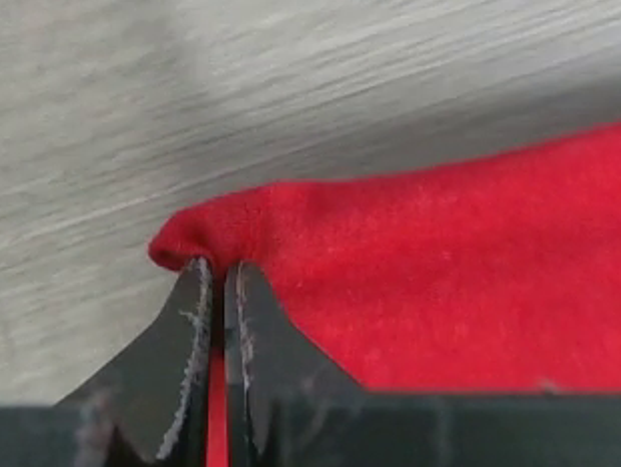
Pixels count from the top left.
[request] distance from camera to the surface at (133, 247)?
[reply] 206mm
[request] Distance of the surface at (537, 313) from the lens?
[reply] 211mm
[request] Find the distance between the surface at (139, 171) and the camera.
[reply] 203mm
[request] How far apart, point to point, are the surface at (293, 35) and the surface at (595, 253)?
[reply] 97mm
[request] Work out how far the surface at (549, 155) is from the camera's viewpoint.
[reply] 204mm
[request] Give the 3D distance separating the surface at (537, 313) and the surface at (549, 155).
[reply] 41mm
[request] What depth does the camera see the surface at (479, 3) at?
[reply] 210mm
